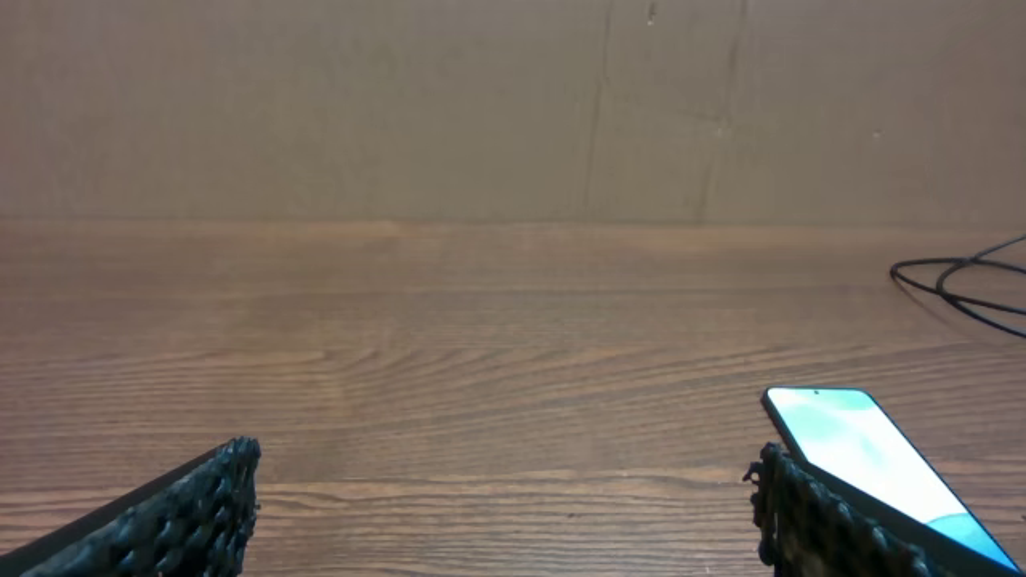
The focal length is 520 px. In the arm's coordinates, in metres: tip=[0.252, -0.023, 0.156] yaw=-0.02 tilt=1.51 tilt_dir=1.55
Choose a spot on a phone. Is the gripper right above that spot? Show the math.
Phone: pixel (839, 431)
Where the gripper would land: below the picture
Offset right in the picture ~ 0.218 m
Offset up in the picture ~ 0.176 m
Picture right, in the arm's axes = (cos(yaw), sin(yaw)) = (cos(-0.02), sin(-0.02)) = (1.000, -0.020)
Picture up, in the arm's axes = (-sin(yaw), cos(yaw)) = (0.020, 1.000)
Move = offset right * picture right + offset up * picture up = 0.218 * (1.000, -0.020) + 0.176 * (0.020, 1.000) = (0.222, 0.172) m
New position = tip + move = (0.252, -0.023) + (0.222, 0.172) = (0.474, 0.149) m
Distance to move = sqrt(0.222**2 + 0.172**2) = 0.281 m
Lined up (within 0.02 m)? 0.281 >= 0.02, so no
